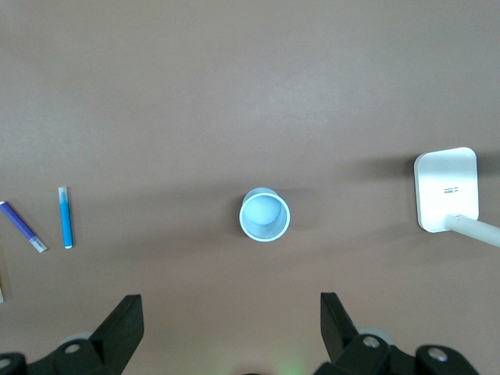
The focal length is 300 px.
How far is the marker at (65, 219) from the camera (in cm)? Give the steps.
Real size ≈ 12.9 cm
Endpoints: (62, 187), (68, 247)
Size in the image = sqrt((68 - 62)^2 + (247 - 187)^2) = 60 px
Distance = focal length * real size / size in the image = 300 * 12.9 / 60 = 64.5 cm
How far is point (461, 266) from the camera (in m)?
0.65
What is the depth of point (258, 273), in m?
0.66
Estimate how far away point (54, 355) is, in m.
0.10
